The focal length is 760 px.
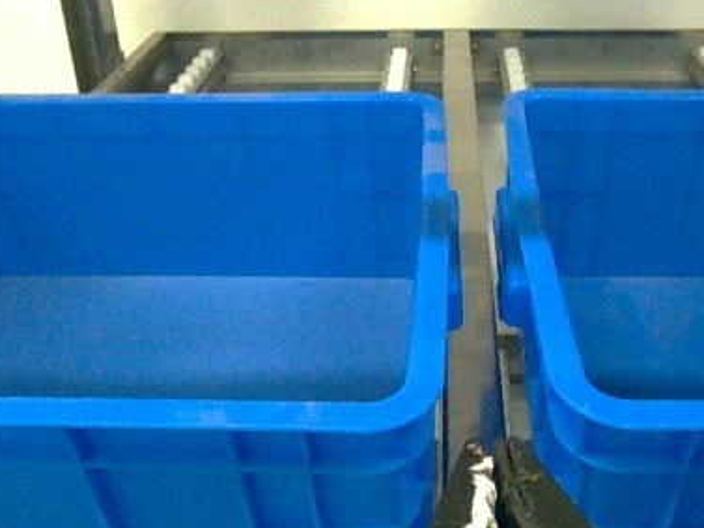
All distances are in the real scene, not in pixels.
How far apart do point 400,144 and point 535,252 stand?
0.682ft

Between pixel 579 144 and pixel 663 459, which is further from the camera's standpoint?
pixel 579 144

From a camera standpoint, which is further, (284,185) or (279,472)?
(284,185)

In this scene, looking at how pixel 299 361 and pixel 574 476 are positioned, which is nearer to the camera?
pixel 574 476

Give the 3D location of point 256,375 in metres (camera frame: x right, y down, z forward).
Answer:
(-0.066, 0.080, 0.539)

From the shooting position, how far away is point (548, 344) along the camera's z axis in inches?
11.86

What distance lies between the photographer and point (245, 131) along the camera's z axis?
1.818 ft

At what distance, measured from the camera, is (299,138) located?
0.553 m

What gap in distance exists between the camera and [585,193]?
553 millimetres

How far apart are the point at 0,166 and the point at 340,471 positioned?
1.410ft

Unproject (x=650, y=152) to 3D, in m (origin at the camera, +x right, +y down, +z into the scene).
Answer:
(0.216, -0.082, 0.530)

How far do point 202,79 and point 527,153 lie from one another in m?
0.730

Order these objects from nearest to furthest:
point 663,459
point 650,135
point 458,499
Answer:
point 458,499, point 663,459, point 650,135

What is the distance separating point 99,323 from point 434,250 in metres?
0.331

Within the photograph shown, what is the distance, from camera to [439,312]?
0.327 metres

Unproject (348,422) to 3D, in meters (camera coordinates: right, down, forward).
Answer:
(-0.001, 0.058, 0.275)

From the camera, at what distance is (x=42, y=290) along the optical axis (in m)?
0.635

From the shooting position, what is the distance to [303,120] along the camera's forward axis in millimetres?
544

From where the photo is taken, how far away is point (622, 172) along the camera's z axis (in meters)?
0.542

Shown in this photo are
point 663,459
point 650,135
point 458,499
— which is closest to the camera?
point 458,499

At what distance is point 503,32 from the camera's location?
112.1 centimetres

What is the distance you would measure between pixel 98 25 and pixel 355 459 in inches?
33.99

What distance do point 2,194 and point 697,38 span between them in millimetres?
963
